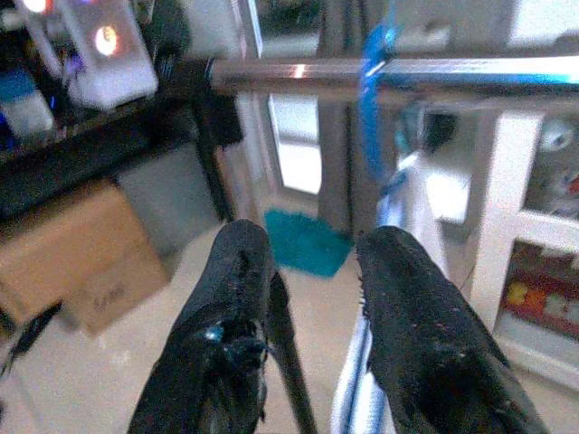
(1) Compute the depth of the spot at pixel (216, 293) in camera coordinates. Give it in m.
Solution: Around 0.068m.
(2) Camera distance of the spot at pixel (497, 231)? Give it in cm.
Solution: It's roughly 76.9cm from the lens.
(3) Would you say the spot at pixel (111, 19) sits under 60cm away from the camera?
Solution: no
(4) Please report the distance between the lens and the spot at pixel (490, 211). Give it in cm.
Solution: The spot at pixel (490, 211) sits about 75.1cm away.
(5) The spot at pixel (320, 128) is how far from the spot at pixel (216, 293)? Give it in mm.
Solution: It's about 1081mm.
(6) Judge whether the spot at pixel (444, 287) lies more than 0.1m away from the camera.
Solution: no
